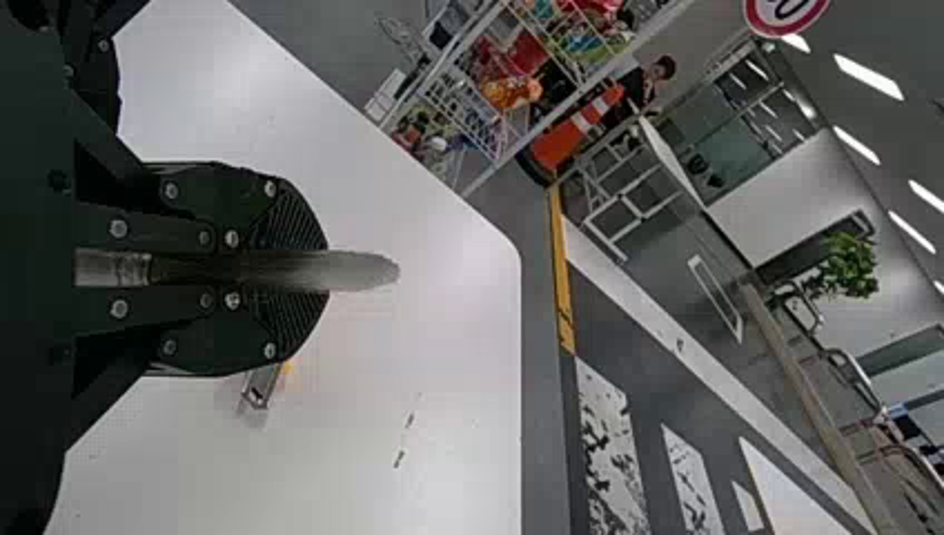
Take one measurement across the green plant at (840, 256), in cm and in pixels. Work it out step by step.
True span ≈ 84.5 cm
Edge pixels: (840, 232), (840, 295)
Apparent span = 295 - 232 = 63 px
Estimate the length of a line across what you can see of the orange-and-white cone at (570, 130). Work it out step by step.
True span ≈ 66.6 cm
Edge pixels: (540, 161), (615, 85)
Apparent span = √((615 - 540)² + (161 - 85)²) = 107 px
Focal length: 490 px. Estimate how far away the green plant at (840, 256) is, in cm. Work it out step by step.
Distance = focal length · true span / apparent span = 490 · 84.5 / 63 = 657.2 cm
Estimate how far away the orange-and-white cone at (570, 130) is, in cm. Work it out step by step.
Distance = focal length · true span / apparent span = 490 · 66.6 / 107 = 305.0 cm
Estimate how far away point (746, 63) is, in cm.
582.0
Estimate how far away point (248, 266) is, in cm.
15.6
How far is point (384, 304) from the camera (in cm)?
47.4
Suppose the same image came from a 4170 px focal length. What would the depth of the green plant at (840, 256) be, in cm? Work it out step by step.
Distance = focal length · true span / apparent span = 4170 · 84.5 / 63 = 5593.1 cm
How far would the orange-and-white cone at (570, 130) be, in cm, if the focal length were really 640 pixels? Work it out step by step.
Distance = focal length · true span / apparent span = 640 · 66.6 / 107 = 398.4 cm
